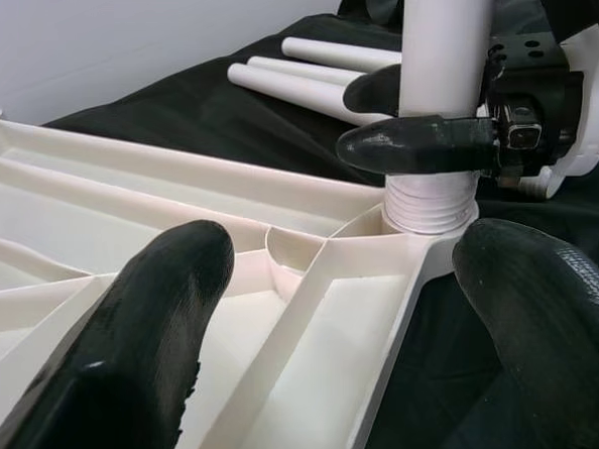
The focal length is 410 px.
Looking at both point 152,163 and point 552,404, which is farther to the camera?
point 152,163

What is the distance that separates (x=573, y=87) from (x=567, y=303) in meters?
0.135

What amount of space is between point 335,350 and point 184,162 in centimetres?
20.1

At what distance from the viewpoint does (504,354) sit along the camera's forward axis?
8.1 centimetres

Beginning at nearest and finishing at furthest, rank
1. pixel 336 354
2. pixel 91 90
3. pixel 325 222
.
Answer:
pixel 336 354, pixel 325 222, pixel 91 90

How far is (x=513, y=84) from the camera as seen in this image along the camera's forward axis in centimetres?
17.0

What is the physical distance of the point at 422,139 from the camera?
6.86 inches

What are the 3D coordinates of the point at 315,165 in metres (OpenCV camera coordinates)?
(0.013, -0.049, 0.344)

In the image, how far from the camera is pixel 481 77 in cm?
17.7

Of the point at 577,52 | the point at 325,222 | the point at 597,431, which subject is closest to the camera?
the point at 597,431

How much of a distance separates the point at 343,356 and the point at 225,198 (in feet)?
0.547

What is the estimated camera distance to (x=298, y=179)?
28.9 cm

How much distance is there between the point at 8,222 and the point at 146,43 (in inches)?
13.08

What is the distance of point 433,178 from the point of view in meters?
0.207

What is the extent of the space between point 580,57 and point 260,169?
0.203 m

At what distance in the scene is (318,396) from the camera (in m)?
0.192

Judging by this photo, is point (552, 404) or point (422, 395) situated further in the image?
point (422, 395)

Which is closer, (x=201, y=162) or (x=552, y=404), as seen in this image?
(x=552, y=404)

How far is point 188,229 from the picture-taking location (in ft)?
0.302

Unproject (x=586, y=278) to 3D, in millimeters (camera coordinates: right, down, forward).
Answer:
(47, 9, 65)

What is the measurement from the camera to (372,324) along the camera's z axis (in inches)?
8.55

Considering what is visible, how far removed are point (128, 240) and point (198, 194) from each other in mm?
67

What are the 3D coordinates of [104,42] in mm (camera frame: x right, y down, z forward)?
(-247, -230, 513)
